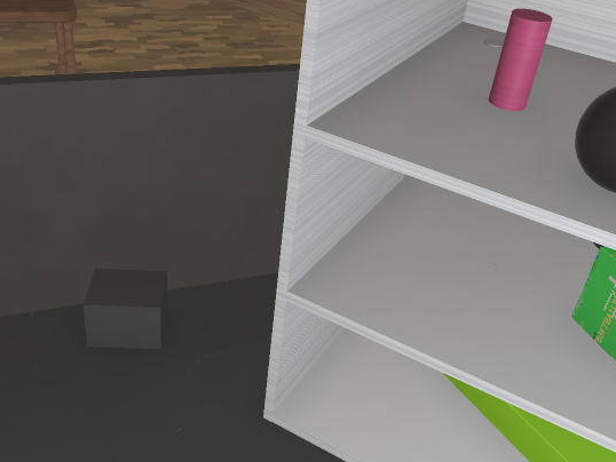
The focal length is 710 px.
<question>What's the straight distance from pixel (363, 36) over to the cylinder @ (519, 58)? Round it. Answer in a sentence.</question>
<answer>The Euclidean distance from pixel (363, 36) to the cylinder @ (519, 58) measures 0.11 m.</answer>
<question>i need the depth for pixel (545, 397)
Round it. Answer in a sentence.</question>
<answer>Looking through the camera, pixel (545, 397) is about 0.48 m away.</answer>
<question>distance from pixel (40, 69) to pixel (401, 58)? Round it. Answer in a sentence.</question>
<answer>The estimated distance from pixel (401, 58) to pixel (40, 69) is 2.42 m.</answer>
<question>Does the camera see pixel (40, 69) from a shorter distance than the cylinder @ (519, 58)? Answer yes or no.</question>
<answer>no</answer>
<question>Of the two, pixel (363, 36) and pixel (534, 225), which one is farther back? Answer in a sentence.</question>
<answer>Between pixel (363, 36) and pixel (534, 225), the object deeper in the scene is pixel (534, 225).</answer>
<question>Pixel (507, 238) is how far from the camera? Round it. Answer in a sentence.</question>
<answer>Pixel (507, 238) is at a depth of 0.64 m.</answer>
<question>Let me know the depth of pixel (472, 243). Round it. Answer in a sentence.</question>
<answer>The camera sees pixel (472, 243) at a depth of 0.63 m.</answer>
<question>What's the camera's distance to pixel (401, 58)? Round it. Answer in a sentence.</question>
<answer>Pixel (401, 58) is at a depth of 0.58 m.</answer>
